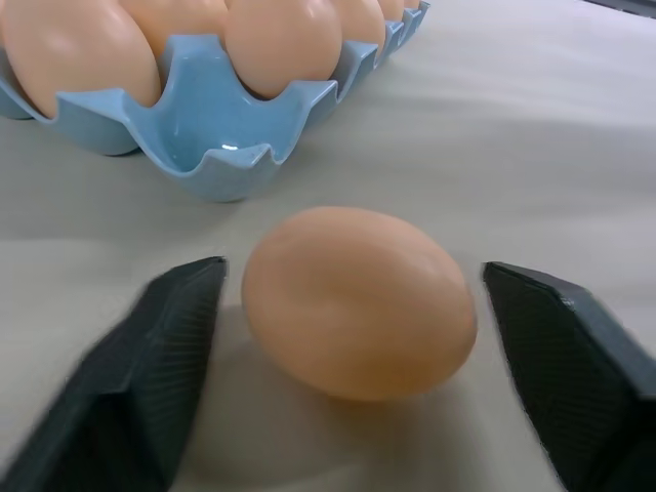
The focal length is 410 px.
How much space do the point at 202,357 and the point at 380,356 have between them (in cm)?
3.6

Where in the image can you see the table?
[533,132]

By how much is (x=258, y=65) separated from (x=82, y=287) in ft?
0.34

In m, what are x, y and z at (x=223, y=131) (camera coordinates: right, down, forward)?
(-0.039, -0.043, 0.150)

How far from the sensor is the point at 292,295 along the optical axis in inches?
3.28

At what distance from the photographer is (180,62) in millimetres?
143

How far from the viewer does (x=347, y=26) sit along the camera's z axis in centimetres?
17.5

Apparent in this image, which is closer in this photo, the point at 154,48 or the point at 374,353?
the point at 374,353

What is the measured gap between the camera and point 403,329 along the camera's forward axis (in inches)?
3.08

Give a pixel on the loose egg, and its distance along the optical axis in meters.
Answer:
(359,300), 0.080 meters

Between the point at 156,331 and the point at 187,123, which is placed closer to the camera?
the point at 156,331

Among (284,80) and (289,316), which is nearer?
(289,316)

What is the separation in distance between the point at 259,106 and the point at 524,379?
12.6cm

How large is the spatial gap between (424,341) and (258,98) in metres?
0.13

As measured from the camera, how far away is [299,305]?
8.2 cm

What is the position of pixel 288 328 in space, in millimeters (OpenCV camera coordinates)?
(-8, 17, 82)

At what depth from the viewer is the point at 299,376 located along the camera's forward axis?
8.3cm

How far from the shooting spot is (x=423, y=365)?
80mm

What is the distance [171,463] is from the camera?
68 millimetres
